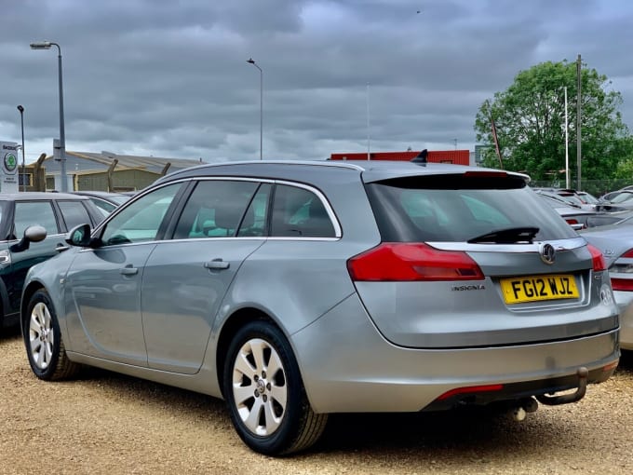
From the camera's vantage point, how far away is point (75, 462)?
15.2 ft

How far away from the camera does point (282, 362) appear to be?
4.45 meters

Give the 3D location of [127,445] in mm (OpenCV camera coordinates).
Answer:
(-1090, 1203, 4922)

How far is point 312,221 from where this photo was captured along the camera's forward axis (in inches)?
182

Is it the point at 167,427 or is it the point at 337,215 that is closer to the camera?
the point at 337,215

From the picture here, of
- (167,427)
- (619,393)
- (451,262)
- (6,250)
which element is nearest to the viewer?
(451,262)

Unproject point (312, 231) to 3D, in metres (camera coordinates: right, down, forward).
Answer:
(-0.02, -0.03, 4.57)

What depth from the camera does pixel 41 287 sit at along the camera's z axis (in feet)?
22.9

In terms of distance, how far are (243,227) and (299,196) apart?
44 cm

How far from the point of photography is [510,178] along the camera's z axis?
16.0 ft

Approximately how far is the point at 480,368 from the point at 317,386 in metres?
0.81

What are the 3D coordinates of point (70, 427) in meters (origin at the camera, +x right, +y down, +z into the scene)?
(-1.55, 1.20, 5.34)

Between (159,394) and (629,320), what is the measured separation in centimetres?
358

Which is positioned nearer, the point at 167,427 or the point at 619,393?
the point at 167,427

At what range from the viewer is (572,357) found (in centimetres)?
438

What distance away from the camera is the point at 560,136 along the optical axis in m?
71.8

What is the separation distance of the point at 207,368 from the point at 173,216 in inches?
44.0

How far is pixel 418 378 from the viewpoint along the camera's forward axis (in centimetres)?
407

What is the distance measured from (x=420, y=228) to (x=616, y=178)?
253 ft

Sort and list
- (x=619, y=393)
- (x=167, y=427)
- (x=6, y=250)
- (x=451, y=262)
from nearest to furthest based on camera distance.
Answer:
(x=451, y=262) < (x=167, y=427) < (x=619, y=393) < (x=6, y=250)

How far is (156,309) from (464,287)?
214 centimetres

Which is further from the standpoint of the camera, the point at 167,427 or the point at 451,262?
the point at 167,427

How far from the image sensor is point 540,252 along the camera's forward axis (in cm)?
434
